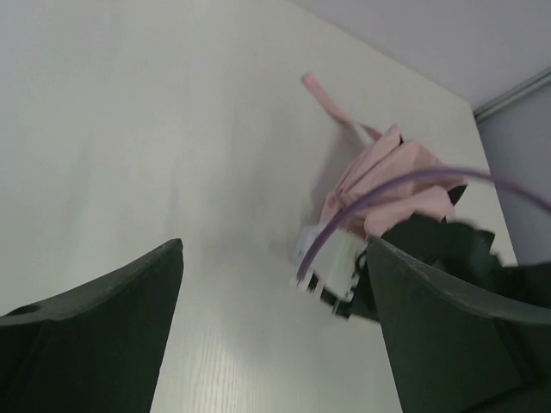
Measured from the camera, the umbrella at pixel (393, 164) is 46.5cm away.
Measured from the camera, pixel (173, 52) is 42.9cm away.
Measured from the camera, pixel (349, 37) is 67.2cm away.
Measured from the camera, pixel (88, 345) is 7.6cm away.
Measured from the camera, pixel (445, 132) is 74.2cm away.
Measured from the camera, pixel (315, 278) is 29.0cm away.
